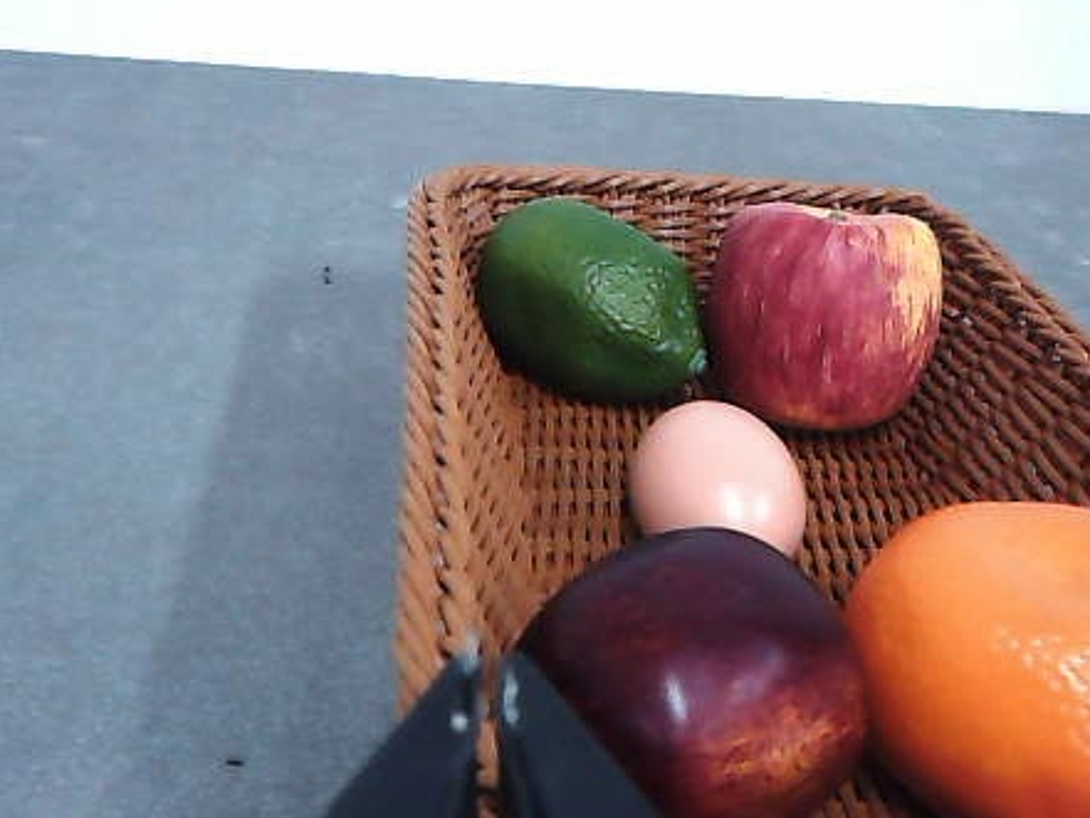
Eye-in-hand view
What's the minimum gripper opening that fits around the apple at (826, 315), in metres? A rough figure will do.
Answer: approximately 0.07 m
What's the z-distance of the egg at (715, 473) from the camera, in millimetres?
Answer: approximately 284 mm
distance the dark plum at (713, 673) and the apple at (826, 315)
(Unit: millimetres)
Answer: approximately 163 mm
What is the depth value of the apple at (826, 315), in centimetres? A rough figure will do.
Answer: approximately 33 cm
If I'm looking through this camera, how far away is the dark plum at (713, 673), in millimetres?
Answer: approximately 199 mm
